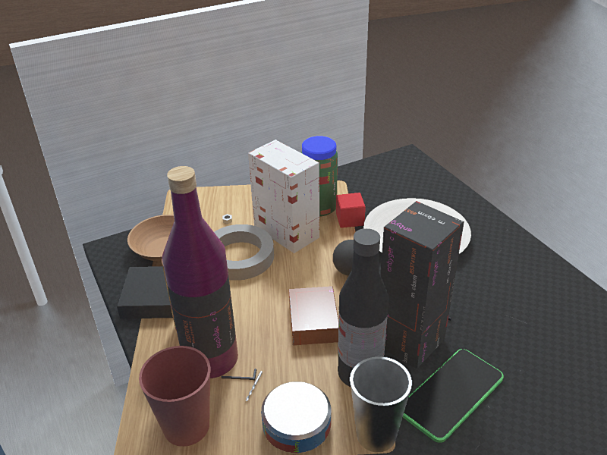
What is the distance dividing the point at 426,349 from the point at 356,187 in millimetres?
429

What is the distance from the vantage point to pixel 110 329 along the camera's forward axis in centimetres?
149.5

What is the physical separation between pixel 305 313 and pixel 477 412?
263 millimetres

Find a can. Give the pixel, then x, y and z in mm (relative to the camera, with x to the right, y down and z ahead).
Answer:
(296,417), at (-9, 226, 767)

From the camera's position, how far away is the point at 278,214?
3.425 ft

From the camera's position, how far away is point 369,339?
30.84 inches

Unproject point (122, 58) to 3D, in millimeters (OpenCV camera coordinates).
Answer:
(-327, -306, 1165)

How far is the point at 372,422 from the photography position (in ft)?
2.372

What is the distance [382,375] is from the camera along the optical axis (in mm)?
761

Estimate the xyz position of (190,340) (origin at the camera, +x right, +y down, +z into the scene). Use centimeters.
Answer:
(-14.3, 14.3, 81.7)

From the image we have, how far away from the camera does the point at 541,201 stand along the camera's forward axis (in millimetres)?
2195

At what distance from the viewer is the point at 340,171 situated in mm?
1257

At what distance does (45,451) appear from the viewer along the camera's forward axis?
146.3 cm

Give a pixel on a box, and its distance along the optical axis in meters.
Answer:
(419, 279), 0.777 meters

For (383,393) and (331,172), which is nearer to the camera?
(383,393)

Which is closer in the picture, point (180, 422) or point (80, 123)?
point (180, 422)

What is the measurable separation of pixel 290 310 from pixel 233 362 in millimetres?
112

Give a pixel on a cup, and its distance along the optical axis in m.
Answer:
(380,388), 0.772 m

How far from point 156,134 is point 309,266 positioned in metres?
0.460

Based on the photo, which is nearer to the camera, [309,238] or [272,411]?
[272,411]
